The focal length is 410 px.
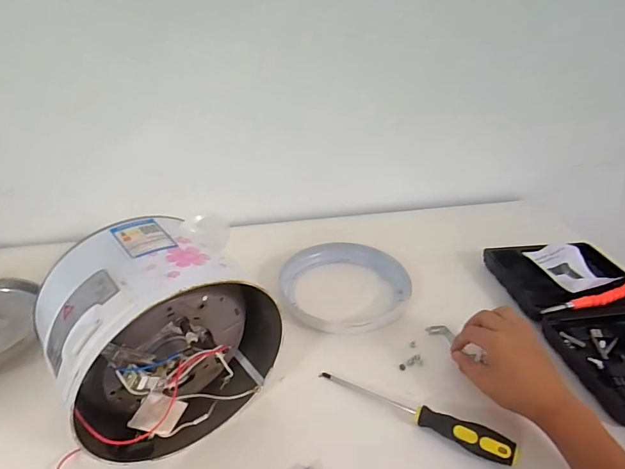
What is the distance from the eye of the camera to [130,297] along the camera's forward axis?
33.4cm

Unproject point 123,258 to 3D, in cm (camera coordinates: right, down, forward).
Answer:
(-17.4, 2.2, 37.5)

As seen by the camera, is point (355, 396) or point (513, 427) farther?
point (355, 396)

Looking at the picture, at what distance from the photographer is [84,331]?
333 millimetres

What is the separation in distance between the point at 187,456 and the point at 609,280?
63.8 cm

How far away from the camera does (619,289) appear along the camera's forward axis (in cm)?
59.2

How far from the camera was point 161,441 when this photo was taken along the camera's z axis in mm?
425

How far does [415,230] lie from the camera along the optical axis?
81.6 cm

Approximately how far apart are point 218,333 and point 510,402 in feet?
1.068

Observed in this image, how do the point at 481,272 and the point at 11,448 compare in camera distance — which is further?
the point at 481,272

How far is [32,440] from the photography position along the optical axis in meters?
0.441

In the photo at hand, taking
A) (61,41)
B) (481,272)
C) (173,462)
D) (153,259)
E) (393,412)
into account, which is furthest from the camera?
(61,41)

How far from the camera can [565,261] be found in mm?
664

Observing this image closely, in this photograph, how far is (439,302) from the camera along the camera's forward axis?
0.630m

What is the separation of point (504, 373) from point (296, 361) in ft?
0.815

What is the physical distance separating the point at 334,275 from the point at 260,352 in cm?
23.4

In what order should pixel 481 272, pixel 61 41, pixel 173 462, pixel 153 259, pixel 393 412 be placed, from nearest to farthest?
1. pixel 153 259
2. pixel 173 462
3. pixel 393 412
4. pixel 481 272
5. pixel 61 41

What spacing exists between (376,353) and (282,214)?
726mm

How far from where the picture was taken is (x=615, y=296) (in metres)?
0.573

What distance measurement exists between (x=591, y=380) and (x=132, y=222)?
1.851 ft

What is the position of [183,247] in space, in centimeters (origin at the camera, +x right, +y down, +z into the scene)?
(-12.7, 1.3, 40.0)

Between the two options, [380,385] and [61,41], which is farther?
[61,41]

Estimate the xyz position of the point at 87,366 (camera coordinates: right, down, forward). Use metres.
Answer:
(-0.176, 0.103, 0.319)
